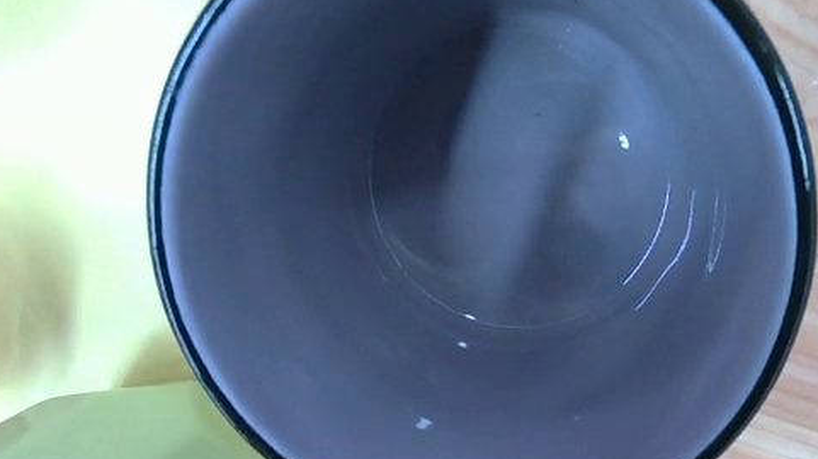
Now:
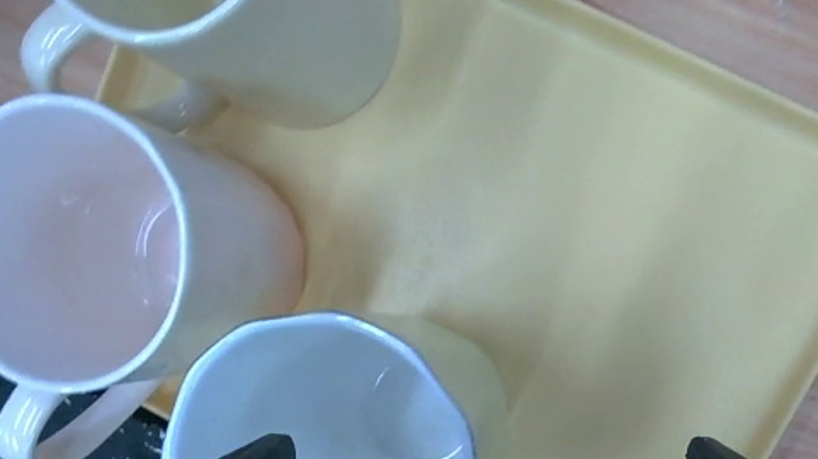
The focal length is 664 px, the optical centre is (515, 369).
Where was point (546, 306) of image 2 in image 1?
hidden
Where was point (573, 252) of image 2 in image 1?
hidden
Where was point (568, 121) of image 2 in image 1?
hidden
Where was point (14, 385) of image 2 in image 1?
out of view
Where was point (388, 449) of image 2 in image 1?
out of view
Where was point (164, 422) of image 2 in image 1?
out of view
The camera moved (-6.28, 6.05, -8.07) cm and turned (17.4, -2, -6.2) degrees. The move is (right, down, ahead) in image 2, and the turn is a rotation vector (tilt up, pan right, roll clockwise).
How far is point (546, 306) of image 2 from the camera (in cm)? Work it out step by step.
Match in image 1: hidden, so can't triangulate
Depth ≈ 26.5 cm
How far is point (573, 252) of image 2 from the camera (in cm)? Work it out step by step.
Match in image 1: hidden, so can't triangulate
Depth ≈ 26.1 cm
